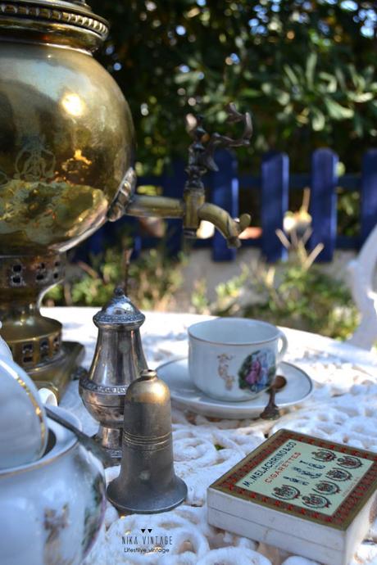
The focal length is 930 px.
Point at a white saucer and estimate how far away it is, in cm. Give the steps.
Location: (231, 409)
Opposite edges: (170, 390), (310, 395)
Size in the image = sqrt((310 - 170)^2 + (395 - 390)^2) = 140 px
Real size: about 12.7 cm
Distance = focal length * real size / size in the image = 930 * 12.7 / 140 = 84.4 cm
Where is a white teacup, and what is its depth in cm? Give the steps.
Location: (234, 357)
Opposite edges: (188, 363), (286, 350)
Size in the image = sqrt((286 - 188)^2 + (363 - 350)^2) = 99 px
Real size: about 8.8 cm
Distance = focal length * real size / size in the image = 930 * 8.8 / 99 = 82.7 cm
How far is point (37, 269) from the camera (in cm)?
85.1
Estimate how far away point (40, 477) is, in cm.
54.4
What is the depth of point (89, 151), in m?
0.781
